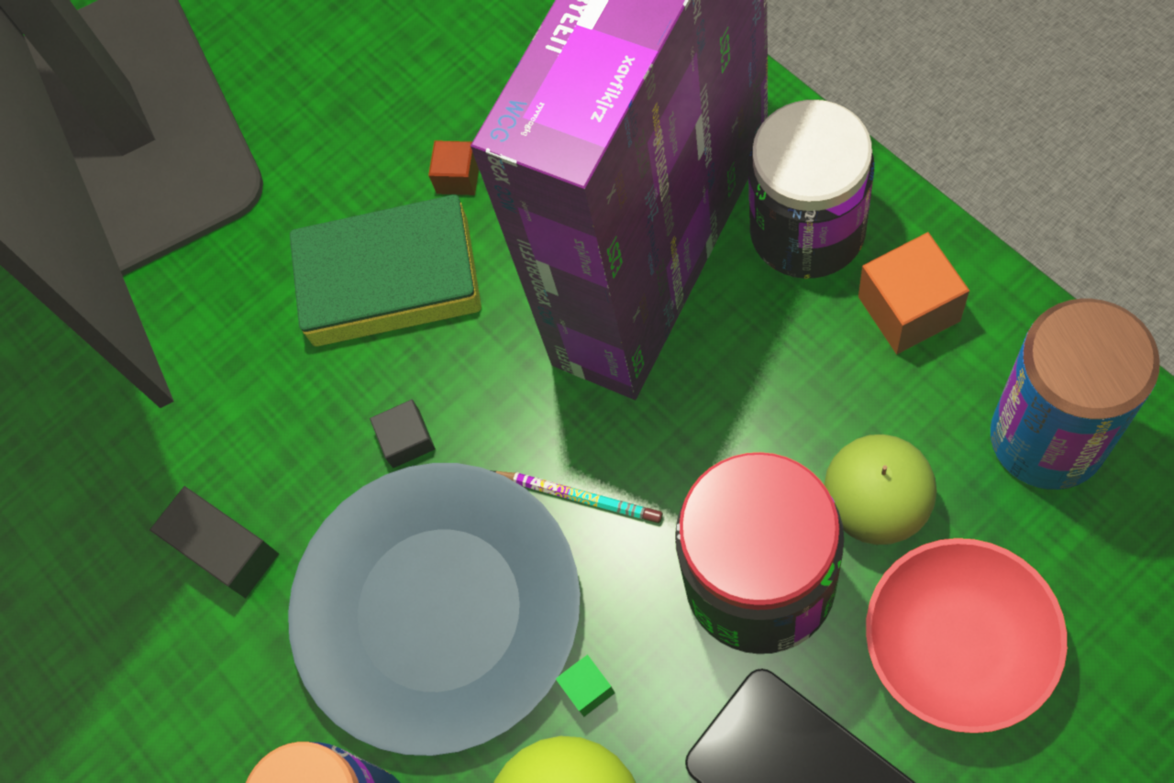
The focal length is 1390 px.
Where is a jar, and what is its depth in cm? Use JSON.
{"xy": [810, 188], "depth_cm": 77.5}
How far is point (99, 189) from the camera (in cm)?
94.1
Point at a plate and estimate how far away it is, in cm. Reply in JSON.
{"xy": [434, 609], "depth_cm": 80.8}
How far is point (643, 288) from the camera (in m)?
0.76
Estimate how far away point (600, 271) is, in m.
0.69
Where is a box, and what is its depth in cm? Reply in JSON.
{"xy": [215, 542], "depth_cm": 81.2}
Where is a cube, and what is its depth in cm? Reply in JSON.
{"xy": [585, 685], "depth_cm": 76.3}
